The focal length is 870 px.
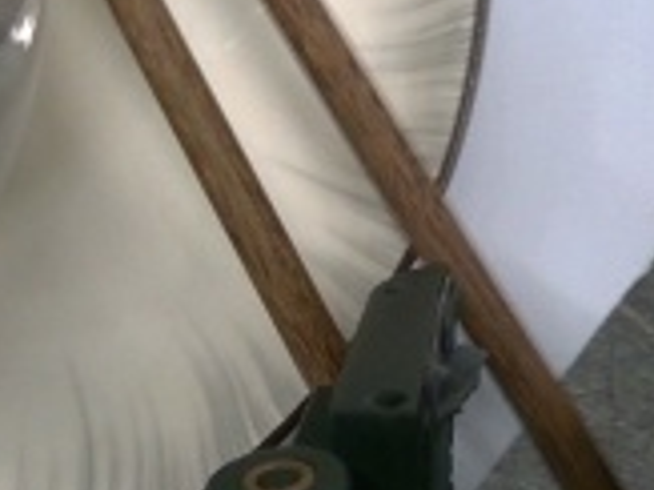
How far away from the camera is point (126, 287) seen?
14.2 cm

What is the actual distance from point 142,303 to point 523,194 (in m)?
0.063

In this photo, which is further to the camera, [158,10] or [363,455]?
[158,10]

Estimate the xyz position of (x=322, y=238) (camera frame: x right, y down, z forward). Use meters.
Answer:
(0.000, -0.001, 0.133)

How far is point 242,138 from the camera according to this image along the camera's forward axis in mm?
139

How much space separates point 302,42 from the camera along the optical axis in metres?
0.130

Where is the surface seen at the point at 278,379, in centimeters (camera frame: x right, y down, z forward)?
(-0.6, 2.0, 13.0)

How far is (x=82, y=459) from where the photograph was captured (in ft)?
0.445

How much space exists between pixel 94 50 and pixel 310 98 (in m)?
0.034

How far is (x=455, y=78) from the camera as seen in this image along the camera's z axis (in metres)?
0.120

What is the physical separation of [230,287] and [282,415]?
23 millimetres

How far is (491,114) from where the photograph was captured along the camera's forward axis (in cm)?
14.4

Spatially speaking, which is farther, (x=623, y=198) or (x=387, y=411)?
(x=623, y=198)

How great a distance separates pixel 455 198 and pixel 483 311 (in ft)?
0.137

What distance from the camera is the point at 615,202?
0.142 m

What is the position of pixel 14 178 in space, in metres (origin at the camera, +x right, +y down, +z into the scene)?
(-0.046, -0.010, 0.144)

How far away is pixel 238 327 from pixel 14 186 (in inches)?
1.61

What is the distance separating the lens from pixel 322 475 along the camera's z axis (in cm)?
7.1

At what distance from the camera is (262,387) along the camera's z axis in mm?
130

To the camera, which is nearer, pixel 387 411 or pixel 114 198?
pixel 387 411
